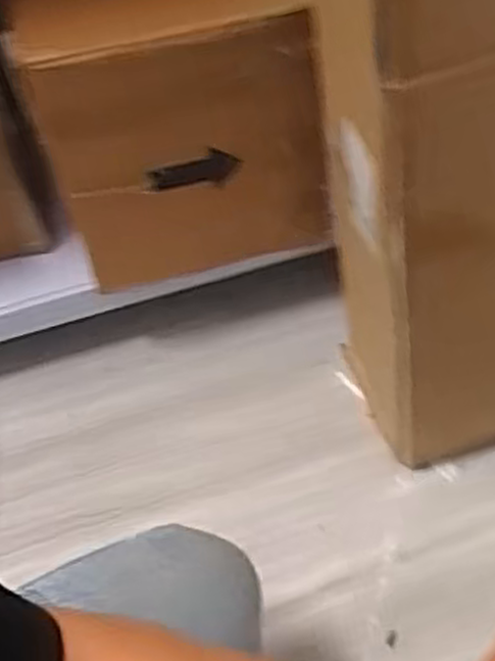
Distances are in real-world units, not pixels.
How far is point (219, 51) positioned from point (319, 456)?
50.6cm

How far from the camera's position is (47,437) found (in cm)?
105.9

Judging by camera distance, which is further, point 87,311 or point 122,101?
point 87,311

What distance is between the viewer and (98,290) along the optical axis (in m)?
1.015

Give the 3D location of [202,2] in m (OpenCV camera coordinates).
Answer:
(-0.057, -0.410, 0.955)

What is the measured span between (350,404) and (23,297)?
1.455 ft

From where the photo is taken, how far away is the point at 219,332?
1.147 metres

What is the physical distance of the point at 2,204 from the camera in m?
0.968

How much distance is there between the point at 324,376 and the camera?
105.8cm

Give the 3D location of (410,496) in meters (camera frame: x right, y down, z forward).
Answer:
(0.198, 0.199, 0.952)

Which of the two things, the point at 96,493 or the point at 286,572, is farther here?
the point at 96,493

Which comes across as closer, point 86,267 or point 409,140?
point 409,140

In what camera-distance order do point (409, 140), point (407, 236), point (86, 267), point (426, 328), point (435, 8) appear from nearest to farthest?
1. point (435, 8)
2. point (409, 140)
3. point (407, 236)
4. point (426, 328)
5. point (86, 267)

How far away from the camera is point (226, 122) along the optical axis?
0.850 m

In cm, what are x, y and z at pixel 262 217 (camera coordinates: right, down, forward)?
(1.9, -14.0, 96.1)

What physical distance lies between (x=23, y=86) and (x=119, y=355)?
44.7 centimetres

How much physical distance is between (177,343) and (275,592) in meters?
0.392

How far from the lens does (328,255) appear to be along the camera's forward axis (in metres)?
1.154

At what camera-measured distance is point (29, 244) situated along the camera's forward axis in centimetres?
102.1

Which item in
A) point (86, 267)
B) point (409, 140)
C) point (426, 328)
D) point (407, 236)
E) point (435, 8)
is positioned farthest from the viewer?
point (86, 267)

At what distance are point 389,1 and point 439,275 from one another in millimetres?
309

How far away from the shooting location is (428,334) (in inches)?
33.52

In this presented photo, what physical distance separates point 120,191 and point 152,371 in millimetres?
306
